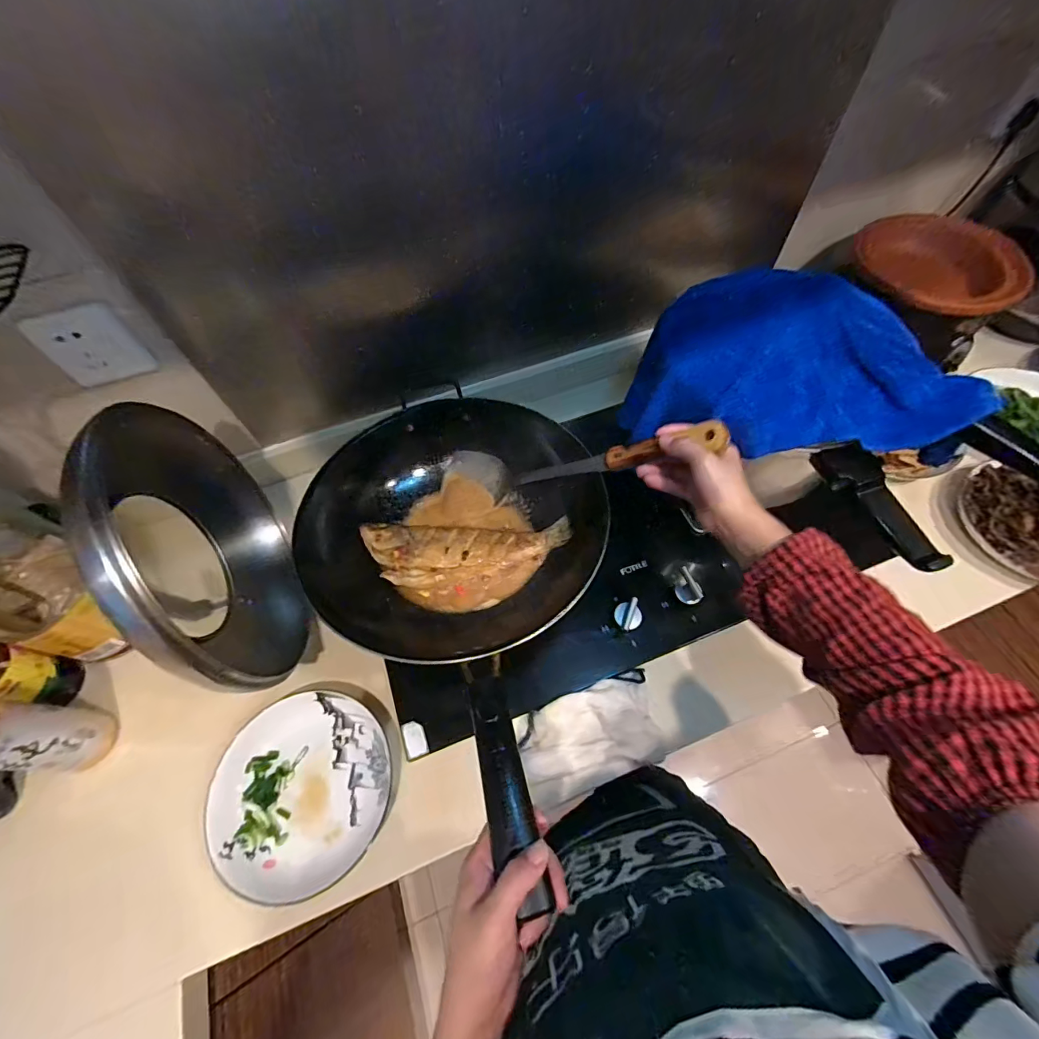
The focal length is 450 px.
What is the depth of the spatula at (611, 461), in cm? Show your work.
Endpoints: (445, 473), (729, 437)
True size: about 34.2 cm
Size in the image = sqrt((729 - 445)^2 + (473 - 437)^2) = 286 px
Depth = focal length * true size / size in the image = 450 * 34.2 / 286 = 53.8 cm
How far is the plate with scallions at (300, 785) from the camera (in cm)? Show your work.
Endpoints: (299, 692), (299, 903)
True size: about 24.6 cm
Size in the image = 903 - 692 = 211 px
Depth = focal length * true size / size in the image = 450 * 24.6 / 211 = 52.5 cm
